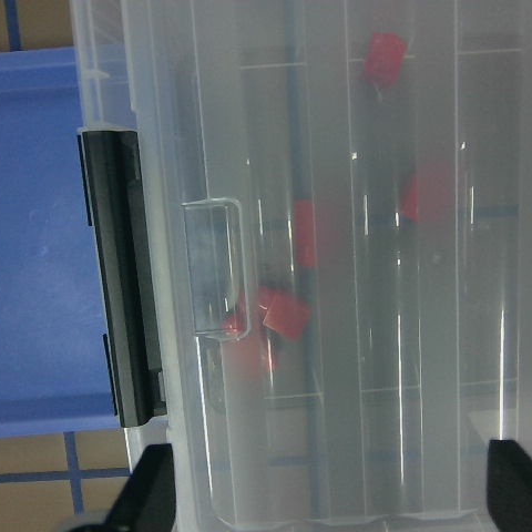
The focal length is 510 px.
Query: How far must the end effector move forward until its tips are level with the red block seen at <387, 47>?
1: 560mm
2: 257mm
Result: 2
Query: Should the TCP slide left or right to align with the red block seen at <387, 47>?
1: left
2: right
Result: 2
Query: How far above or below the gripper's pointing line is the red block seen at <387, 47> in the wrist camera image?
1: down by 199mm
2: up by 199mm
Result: 2
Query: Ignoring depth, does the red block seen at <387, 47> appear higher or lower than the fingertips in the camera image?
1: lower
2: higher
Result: 2
